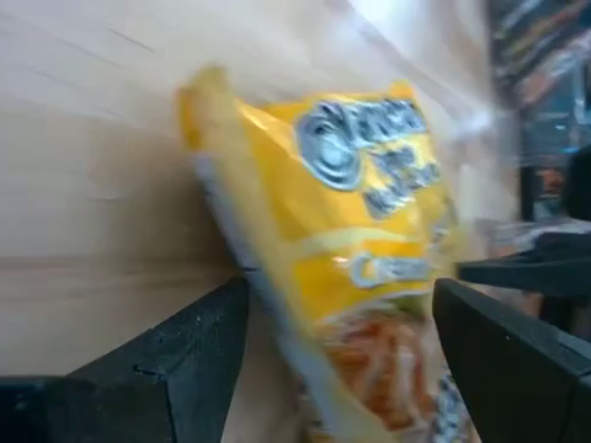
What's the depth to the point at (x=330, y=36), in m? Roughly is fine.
about 0.17 m

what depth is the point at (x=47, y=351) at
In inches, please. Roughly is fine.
about 3 in

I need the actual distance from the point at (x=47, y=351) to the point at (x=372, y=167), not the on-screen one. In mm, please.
about 98 mm

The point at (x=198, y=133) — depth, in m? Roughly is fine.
about 0.09 m

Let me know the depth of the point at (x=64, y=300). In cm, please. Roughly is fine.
about 8 cm

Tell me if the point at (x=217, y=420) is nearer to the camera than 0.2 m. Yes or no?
yes

